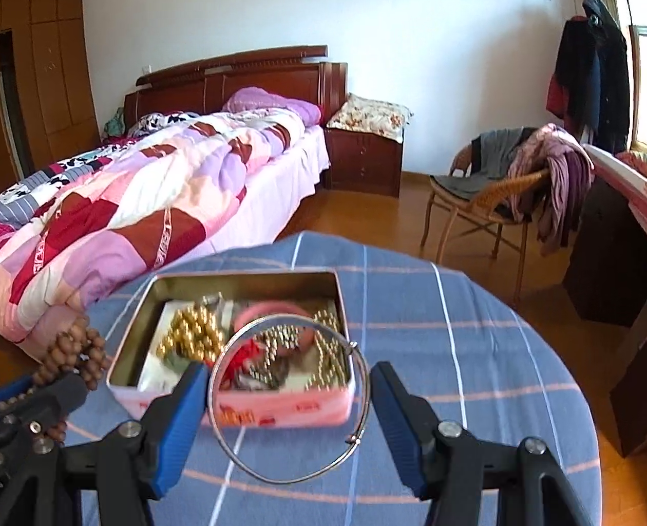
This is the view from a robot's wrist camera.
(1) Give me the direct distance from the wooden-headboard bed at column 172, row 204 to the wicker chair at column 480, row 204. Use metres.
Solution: Around 1.00 m.
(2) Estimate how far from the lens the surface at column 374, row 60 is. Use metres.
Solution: Around 1.97 m.
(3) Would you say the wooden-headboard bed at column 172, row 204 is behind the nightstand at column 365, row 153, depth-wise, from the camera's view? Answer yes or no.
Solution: No.
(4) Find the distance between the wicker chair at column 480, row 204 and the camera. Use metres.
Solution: Around 1.02 m.
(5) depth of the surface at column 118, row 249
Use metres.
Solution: Around 0.55 m.
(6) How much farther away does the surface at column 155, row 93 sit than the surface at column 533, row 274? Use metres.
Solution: Around 0.80 m.
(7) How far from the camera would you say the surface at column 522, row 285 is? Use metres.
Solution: Around 1.35 m.
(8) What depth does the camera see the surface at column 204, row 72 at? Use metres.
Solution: Around 2.13 m.
